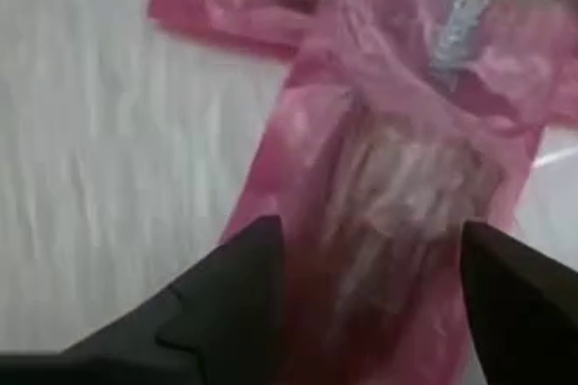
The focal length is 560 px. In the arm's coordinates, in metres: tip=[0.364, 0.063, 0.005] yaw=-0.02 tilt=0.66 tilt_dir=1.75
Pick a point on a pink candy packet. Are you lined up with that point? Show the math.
Pink candy packet: pixel (400, 182)
Where the gripper would land, going straight down: (377, 239)
Offset right in the picture ≈ 0.005 m
Offset up in the picture ≈ 0.012 m
Picture right, in the arm's axes = (cos(yaw), sin(yaw)) = (cos(-0.02), sin(-0.02)) = (1.000, -0.020)
Picture up, in the arm's axes = (-sin(yaw), cos(yaw)) = (0.020, 1.000)
Move = offset right × picture right + offset up × picture up = 0.005 × (1.000, -0.020) + 0.012 × (0.020, 1.000) = (0.005, 0.012) m
Target = tip + move = (0.364, 0.063) + (0.005, 0.012) = (0.369, 0.075) m
Distance to move = √(0.005² + 0.012²) = 0.013 m
Lined up (within 0.02 m)? 0.013 < 0.02, so yes
